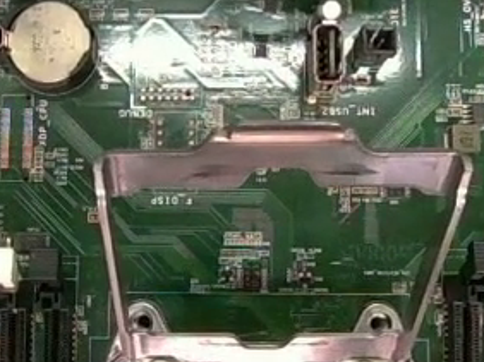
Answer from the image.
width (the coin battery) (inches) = 0.9
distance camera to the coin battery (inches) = 6.3
